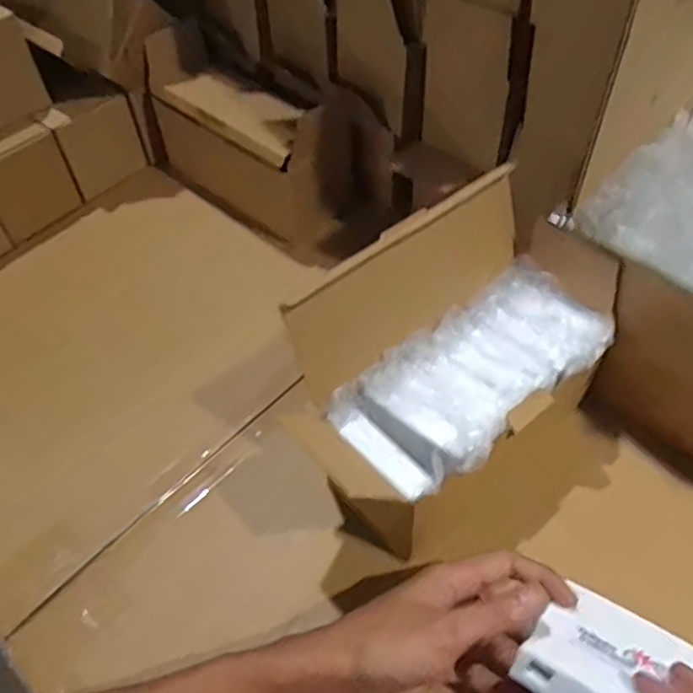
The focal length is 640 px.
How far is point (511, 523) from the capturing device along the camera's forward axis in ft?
1.568

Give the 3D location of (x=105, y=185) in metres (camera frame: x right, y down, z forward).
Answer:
(-0.290, -0.195, 0.773)

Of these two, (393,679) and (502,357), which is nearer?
(393,679)

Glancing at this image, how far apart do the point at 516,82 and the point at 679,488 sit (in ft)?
1.142

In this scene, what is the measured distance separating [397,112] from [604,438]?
1.191 feet

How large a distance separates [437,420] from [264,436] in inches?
6.75

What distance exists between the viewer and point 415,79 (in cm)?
59.6

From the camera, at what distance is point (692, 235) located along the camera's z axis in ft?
1.441

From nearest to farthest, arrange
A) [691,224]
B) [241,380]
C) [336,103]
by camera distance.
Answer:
1. [691,224]
2. [241,380]
3. [336,103]

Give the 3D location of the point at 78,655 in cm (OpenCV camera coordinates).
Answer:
(-18.0, 20.8, 43.1)

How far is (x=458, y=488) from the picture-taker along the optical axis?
48.5cm

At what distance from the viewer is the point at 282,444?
0.524m

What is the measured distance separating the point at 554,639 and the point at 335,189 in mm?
492

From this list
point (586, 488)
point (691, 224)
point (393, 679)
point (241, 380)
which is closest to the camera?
point (393, 679)

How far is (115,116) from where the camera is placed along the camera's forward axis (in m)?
0.710

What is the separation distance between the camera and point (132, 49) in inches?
25.96

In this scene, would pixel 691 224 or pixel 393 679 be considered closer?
pixel 393 679

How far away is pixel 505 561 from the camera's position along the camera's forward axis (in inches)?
15.27

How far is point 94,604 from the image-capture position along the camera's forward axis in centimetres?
45.1

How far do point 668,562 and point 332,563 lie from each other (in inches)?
9.54

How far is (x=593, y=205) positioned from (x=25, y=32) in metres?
0.542

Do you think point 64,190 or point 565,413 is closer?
point 565,413

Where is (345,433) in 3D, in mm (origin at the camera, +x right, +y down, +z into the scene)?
(-1, 58, 429)
